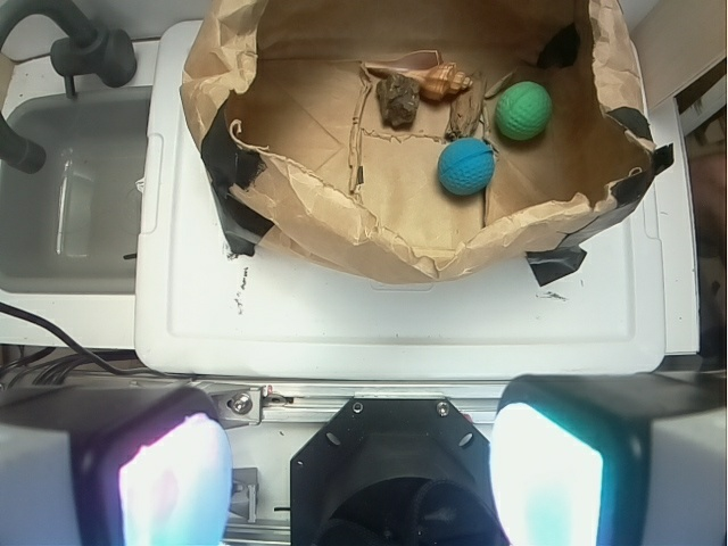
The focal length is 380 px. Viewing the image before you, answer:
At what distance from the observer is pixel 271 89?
0.956 ft

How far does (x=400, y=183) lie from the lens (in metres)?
0.284

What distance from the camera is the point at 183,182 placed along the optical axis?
288 mm

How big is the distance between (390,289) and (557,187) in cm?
14.9

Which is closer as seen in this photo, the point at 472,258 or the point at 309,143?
the point at 472,258

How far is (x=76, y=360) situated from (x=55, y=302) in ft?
0.165

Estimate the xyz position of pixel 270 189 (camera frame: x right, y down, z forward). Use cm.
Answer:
(-3.5, -4.2, 17.5)

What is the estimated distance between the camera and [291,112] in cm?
29.0

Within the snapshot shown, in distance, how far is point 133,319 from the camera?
0.286 m

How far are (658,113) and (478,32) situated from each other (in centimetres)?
16.7

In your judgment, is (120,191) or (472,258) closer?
(472,258)

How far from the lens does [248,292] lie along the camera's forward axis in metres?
0.279

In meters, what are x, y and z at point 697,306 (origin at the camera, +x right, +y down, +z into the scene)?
(0.284, 0.022, 0.276)

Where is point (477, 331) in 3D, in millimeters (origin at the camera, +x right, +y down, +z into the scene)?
(96, 39, 274)

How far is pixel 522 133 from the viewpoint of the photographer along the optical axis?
0.863ft

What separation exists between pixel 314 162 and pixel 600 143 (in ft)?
0.645

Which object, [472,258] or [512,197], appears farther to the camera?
[512,197]

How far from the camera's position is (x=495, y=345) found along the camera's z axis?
273 mm

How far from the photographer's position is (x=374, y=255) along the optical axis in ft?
0.543

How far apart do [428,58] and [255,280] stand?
210 mm

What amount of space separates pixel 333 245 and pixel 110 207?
228 mm
